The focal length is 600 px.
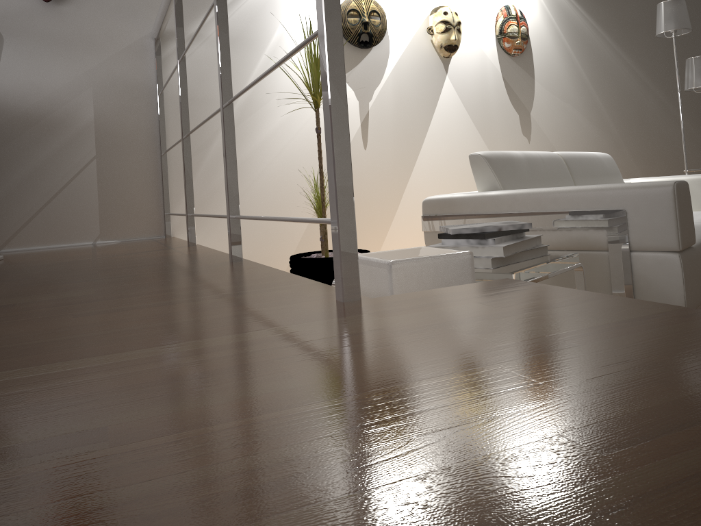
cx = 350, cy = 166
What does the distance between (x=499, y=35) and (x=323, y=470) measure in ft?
12.4

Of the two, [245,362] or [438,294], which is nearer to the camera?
[245,362]

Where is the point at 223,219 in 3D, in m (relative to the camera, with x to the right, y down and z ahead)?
(-0.66, 0.27, 3.10)

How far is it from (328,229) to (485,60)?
1.51 metres

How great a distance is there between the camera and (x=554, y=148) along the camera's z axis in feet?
13.1

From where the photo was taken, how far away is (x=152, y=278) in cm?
133

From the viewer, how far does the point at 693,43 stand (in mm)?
4618

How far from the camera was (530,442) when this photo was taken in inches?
14.4

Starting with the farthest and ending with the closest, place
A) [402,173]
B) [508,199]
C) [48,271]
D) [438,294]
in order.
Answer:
1. [402,173]
2. [508,199]
3. [48,271]
4. [438,294]

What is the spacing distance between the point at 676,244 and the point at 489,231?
0.60 metres

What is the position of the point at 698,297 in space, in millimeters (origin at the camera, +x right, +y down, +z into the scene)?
(1053, 395, 1813)

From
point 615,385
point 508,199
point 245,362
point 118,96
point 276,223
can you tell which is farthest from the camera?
point 276,223

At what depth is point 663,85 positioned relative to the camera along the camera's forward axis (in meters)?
4.45

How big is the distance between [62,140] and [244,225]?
3.15ft

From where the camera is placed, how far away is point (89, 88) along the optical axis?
289 centimetres

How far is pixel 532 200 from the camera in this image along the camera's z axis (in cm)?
201

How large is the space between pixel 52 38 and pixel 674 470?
3071 mm

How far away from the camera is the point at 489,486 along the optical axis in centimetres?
32

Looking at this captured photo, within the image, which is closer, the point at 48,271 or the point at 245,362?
the point at 245,362

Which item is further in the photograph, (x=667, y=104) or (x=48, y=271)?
(x=667, y=104)

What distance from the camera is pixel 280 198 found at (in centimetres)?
323

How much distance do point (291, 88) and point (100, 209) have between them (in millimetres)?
1157

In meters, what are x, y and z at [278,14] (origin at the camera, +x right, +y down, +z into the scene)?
(-0.39, -0.84, 3.29)
